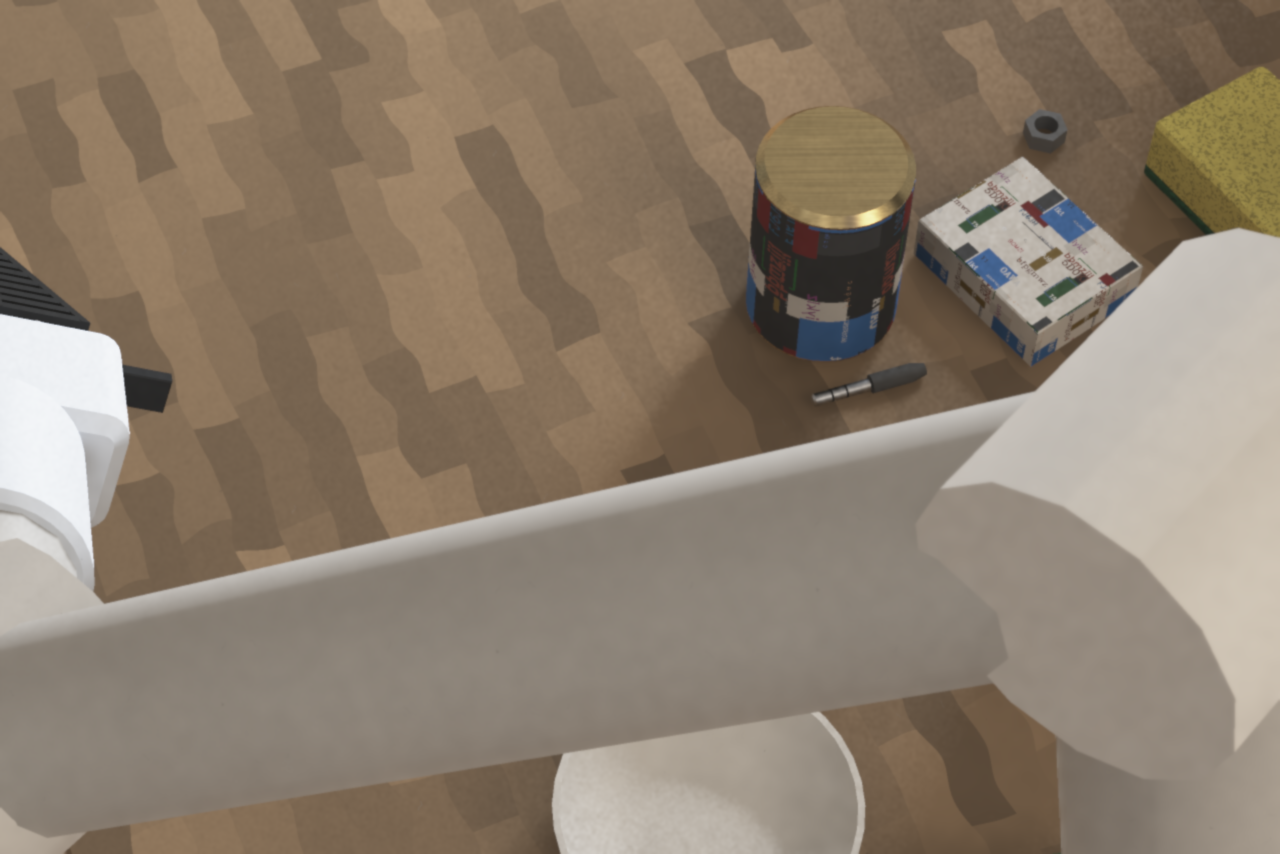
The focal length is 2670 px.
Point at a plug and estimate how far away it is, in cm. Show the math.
Position in the image: (872, 383)
Edges: (811, 400), (925, 368)
Span in pixels = sqrt((925 - 811)^2 + (400 - 368)^2) = 118 px
Physical span: about 5.8 cm
Depth = focal length * physical span / span in pixels = 2670 * 5.8 / 118 = 131.2 cm
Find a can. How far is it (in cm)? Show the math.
Position in the image: (828, 232)
Edges: (821, 361), (840, 106)
Span in pixels = sqrt((840 - 821)^2 + (361 - 106)^2) = 256 px
Physical span: about 12.5 cm
Depth = focal length * physical span / span in pixels = 2670 * 12.5 / 256 = 130.4 cm
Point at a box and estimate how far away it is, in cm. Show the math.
Position in the image: (1026, 260)
Edges: (973, 310), (1074, 205)
Span in pixels = sqrt((1074 - 973)^2 + (310 - 205)^2) = 146 px
Physical span: about 7.4 cm
Depth = focal length * physical span / span in pixels = 2670 * 7.4 / 146 = 135.3 cm
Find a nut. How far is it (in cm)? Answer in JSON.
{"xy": [1047, 123], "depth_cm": 138.1}
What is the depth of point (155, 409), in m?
0.898
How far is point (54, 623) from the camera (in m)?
0.675
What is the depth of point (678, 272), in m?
1.329
